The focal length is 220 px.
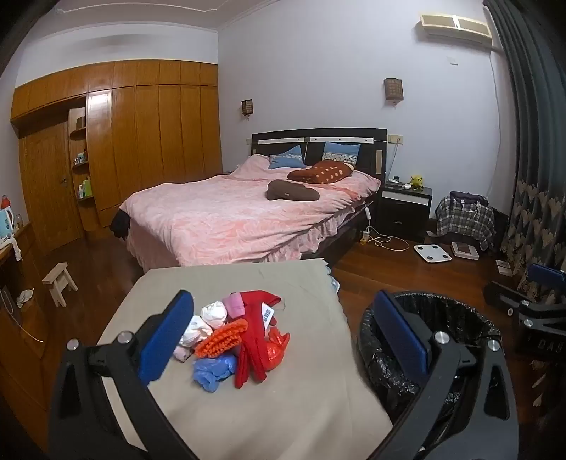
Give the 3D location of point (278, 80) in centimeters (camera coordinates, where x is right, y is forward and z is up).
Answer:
(-6.7, 254.7, 211.1)

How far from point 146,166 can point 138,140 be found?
0.419 meters

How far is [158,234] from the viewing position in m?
0.908

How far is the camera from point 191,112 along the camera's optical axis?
9.973 ft

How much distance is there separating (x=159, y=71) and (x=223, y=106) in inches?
54.62

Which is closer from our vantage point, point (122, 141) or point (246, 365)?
point (246, 365)

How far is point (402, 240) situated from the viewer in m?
1.850

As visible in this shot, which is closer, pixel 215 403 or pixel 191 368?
pixel 215 403

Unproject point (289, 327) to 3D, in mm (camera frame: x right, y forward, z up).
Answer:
(14, 419, -200)

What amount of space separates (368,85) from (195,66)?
287.7cm

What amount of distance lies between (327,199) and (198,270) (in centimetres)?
98.5

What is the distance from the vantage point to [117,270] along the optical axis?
5.368ft

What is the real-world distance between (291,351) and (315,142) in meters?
2.520

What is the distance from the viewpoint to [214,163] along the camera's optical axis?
370.5 centimetres

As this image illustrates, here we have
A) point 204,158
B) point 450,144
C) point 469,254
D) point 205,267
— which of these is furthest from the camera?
point 204,158

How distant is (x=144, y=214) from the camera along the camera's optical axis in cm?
112.1

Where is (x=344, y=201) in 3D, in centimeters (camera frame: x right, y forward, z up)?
(43.0, 148.1, 20.1)

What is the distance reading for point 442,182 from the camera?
5.786 feet

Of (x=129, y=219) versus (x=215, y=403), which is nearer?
(x=215, y=403)

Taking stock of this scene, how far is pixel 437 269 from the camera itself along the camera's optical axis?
1357mm

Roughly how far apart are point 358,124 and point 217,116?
2577 millimetres

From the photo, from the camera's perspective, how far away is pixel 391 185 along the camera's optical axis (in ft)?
6.268

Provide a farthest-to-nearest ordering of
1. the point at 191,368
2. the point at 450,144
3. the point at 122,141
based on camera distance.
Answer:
1. the point at 122,141
2. the point at 450,144
3. the point at 191,368
